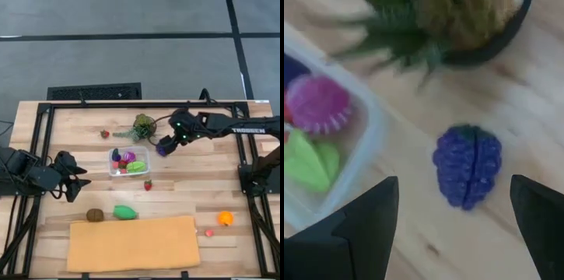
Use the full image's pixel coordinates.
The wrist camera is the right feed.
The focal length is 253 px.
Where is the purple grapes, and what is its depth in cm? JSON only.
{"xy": [468, 165], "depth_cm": 16.5}
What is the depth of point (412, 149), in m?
0.228
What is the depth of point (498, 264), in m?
0.193
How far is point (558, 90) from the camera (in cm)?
19.4
